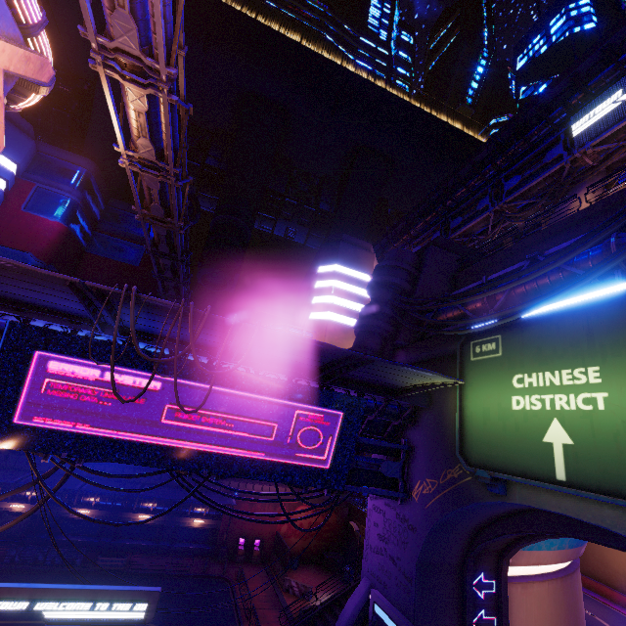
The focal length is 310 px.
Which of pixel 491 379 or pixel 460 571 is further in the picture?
pixel 460 571

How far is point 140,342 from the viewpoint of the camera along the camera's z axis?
12.2m

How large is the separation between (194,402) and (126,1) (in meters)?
13.2

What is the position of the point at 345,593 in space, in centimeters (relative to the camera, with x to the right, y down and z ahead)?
(242, 2073, 2316)

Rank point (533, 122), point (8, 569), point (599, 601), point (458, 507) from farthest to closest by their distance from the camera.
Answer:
point (599, 601) > point (533, 122) > point (8, 569) > point (458, 507)

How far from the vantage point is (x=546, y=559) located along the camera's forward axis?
56.2 ft

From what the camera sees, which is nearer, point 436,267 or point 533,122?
point 436,267

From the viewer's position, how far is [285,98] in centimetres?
6050

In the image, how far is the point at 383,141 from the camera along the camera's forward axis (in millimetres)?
65875

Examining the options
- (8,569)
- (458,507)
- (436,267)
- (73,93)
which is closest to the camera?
(458,507)

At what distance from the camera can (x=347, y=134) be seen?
65312 mm

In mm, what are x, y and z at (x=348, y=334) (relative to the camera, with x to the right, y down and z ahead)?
(4955, 2918, 43438)

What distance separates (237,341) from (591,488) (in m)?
11.5

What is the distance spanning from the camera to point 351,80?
63.7m

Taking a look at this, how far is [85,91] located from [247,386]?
263 feet

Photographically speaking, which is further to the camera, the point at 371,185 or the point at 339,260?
the point at 371,185

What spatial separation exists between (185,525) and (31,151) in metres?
46.9

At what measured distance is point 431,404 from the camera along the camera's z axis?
1588cm

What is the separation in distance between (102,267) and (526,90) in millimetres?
93163

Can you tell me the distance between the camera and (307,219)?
73062mm

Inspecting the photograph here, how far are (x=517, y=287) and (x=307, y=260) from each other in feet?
223

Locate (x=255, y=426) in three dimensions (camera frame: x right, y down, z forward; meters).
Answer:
(-2.42, 4.81, 13.21)

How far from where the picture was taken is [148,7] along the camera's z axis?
967 centimetres
